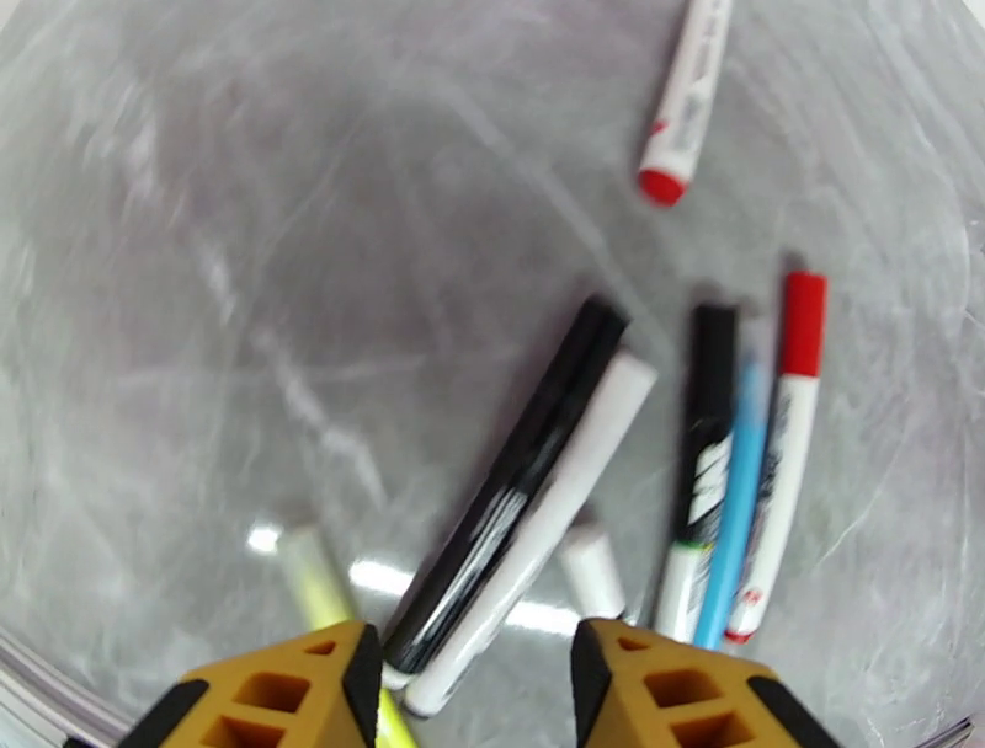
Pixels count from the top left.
### Turn the picture a quarter turn clockwise: would the pen at (798, 383) be above or below the yellow highlighter at (319, 593)?
below

### If the arm must approach the pen at (798, 383) from the side without crossing over the white marker at (617, 401) in the image, should it come from the right or left?
right

### Which way should the wrist shift in the image, right or left, to go from hovering above the yellow highlighter at (319, 593) to hovering above the white marker at (617, 401)?
right

### If you spun the picture half a turn, which of the white marker at (617, 401) or the yellow highlighter at (319, 593) would sit lower in the frame?
the white marker

### Would at least one of these be false in the camera view: 'the red cap at (802, 352) is right of the gripper', 'the gripper is left of the red cap at (802, 352)'?
no

### Measured horizontally, which side edge of the photo is a longer distance from the red cap at (802, 352): left or right?
left

